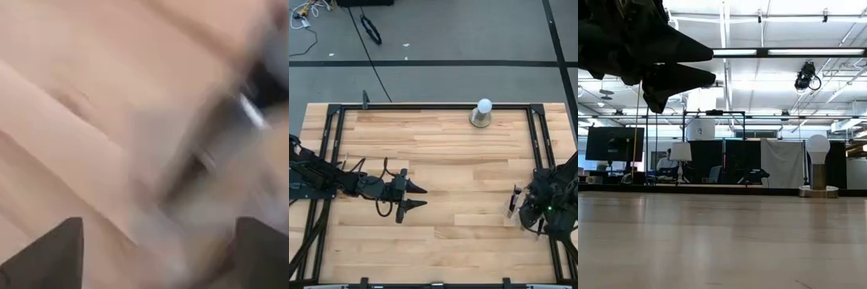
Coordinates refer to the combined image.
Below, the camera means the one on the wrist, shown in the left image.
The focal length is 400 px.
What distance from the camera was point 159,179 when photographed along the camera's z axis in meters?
0.264

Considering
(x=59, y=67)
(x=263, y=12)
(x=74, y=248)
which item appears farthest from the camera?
(x=59, y=67)

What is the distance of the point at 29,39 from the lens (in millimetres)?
287

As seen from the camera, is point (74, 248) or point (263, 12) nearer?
point (74, 248)

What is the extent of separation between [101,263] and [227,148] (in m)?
0.116

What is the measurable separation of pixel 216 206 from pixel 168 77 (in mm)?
90

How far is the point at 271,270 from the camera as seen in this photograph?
8.5 centimetres

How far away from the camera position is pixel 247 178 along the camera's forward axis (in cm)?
25.3

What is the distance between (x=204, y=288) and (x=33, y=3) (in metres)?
0.232

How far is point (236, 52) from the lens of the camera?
0.848 ft

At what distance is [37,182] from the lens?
0.924 ft

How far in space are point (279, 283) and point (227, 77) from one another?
192 millimetres

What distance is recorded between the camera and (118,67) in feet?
0.896

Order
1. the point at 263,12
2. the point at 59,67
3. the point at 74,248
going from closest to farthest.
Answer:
the point at 74,248, the point at 263,12, the point at 59,67

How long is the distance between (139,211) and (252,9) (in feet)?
0.489

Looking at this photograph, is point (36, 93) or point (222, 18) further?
point (36, 93)

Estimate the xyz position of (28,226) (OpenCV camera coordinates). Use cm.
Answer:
(-8.5, 6.0, 28.2)

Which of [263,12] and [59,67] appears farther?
[59,67]

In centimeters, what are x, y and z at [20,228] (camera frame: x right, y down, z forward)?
(-9.1, 6.2, 28.3)

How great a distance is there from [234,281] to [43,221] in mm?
137

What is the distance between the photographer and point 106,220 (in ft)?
0.887

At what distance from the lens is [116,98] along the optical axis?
273 millimetres

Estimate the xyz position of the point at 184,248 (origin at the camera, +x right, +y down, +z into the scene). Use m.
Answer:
(0.026, 0.068, 0.259)
